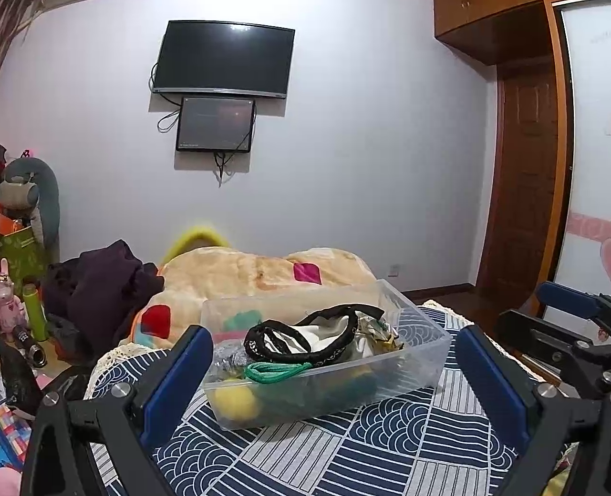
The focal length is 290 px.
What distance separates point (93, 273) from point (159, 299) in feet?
0.666

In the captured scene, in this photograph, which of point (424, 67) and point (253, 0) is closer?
point (253, 0)

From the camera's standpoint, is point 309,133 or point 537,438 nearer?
point 537,438

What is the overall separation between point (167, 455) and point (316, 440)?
5.84 inches

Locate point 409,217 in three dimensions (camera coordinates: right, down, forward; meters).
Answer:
(0.716, -0.216, 1.941)

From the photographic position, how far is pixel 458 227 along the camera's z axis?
2.118 meters

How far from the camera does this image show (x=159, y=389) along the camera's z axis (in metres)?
0.072

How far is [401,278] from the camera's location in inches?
81.73

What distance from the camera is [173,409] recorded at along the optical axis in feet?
0.253

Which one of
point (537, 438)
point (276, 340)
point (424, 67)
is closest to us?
point (537, 438)

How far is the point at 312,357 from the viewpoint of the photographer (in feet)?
0.840

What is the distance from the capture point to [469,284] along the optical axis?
230.9cm

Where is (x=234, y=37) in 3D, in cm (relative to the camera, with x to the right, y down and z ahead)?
(-41.0, -111.9, 124.7)

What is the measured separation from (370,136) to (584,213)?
1.313 meters

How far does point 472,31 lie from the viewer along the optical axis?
53.67 inches

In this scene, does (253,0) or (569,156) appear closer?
(569,156)

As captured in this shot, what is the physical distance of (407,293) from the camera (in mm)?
2130

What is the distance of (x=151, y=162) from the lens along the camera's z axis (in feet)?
4.505

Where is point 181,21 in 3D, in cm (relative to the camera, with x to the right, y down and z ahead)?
(-71.4, -121.0, 112.4)

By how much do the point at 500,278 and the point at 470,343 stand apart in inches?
94.85

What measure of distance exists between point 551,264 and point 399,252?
1094 mm

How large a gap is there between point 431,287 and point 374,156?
1164 millimetres

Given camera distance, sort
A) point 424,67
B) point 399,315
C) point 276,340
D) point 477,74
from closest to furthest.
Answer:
point 276,340 < point 399,315 < point 424,67 < point 477,74
